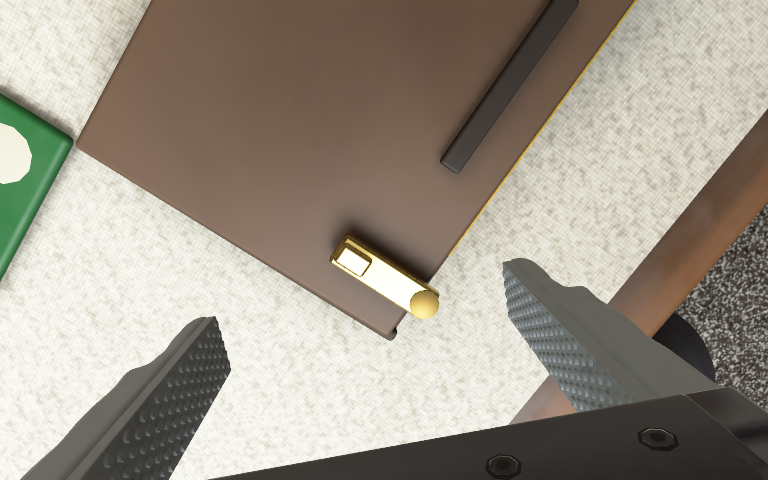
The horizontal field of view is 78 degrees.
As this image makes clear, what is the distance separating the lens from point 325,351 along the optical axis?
1.060ft

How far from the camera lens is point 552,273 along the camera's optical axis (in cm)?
31.5

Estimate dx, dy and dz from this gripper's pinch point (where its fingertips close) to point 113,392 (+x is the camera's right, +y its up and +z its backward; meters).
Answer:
(-0.068, -0.013, 0.052)

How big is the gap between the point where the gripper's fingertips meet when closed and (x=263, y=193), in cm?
10.0

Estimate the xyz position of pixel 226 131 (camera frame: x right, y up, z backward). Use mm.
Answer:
(-79, 55, -238)

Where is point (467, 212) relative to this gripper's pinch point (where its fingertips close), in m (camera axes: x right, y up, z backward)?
(0.052, 0.045, -0.070)

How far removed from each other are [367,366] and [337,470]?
0.865 ft

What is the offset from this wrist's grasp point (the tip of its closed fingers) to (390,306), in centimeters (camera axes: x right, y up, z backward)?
(1.1, -0.7, -8.1)

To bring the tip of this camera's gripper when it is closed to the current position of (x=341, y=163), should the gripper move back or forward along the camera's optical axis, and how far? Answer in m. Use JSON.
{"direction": "forward", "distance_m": 0.061}

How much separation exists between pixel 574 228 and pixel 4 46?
0.360 metres

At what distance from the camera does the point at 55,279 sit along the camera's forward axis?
1.004 ft

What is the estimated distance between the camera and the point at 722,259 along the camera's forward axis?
3.625 feet

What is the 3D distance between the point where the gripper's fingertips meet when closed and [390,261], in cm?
6.8

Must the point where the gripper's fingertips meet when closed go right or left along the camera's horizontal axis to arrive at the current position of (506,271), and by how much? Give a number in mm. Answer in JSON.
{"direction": "right", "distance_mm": 52}

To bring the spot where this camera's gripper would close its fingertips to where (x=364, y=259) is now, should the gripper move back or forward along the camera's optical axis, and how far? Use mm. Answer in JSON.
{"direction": "forward", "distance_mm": 56}

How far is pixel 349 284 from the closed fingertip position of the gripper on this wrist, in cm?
7.8

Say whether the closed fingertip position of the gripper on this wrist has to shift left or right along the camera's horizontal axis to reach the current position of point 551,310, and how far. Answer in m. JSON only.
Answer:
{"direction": "right", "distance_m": 0.054}

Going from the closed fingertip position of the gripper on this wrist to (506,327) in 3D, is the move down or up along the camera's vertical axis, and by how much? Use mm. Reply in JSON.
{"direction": "down", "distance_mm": 30}

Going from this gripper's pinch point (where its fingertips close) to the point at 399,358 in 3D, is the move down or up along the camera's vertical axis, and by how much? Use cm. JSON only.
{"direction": "down", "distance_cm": 5.2}

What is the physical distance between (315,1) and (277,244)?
122 millimetres
